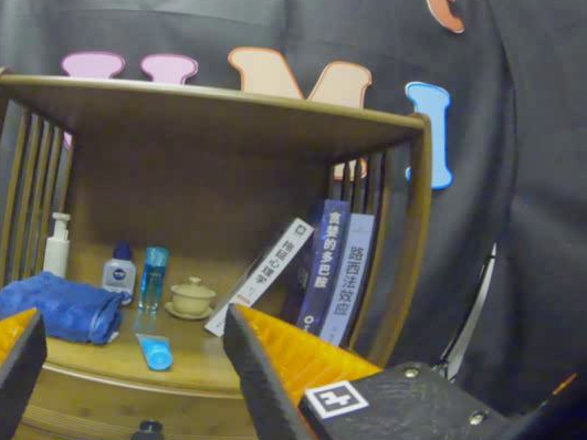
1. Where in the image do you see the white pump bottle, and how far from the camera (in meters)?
(56,244), 0.525m
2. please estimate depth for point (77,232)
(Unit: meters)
0.622
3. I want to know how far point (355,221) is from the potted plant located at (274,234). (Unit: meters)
Potted plant not visible
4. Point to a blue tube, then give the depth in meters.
(154,352), 0.405m
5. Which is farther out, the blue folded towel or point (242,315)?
blue folded towel
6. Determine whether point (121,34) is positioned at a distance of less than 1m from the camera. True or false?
True
